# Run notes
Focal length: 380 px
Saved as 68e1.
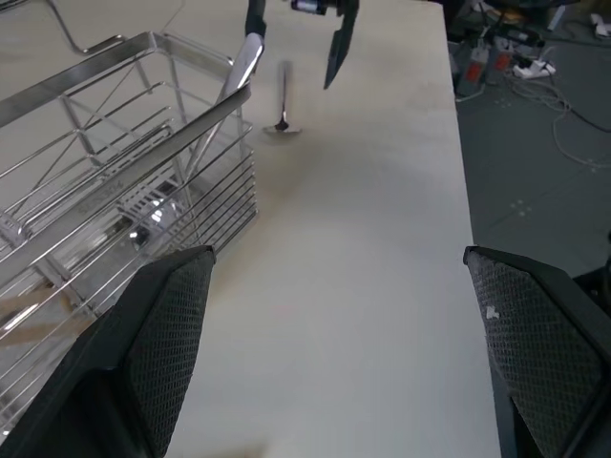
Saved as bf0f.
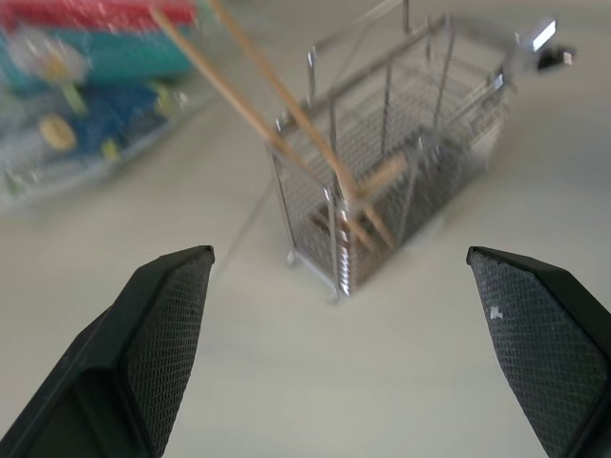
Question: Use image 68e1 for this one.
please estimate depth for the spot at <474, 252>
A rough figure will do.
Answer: 4 inches

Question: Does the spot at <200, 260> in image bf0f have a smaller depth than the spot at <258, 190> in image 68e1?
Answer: yes

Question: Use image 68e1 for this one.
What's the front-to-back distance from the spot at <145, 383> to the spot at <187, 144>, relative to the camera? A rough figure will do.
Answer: 5 inches

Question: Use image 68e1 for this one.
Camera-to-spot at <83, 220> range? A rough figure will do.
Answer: 6 inches

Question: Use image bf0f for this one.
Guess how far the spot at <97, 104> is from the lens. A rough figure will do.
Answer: 17 inches

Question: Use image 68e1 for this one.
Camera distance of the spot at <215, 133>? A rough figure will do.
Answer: 9 inches

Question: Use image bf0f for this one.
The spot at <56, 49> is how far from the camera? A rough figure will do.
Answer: 16 inches

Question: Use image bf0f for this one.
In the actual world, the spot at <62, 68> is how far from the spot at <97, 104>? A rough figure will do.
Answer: 2 inches

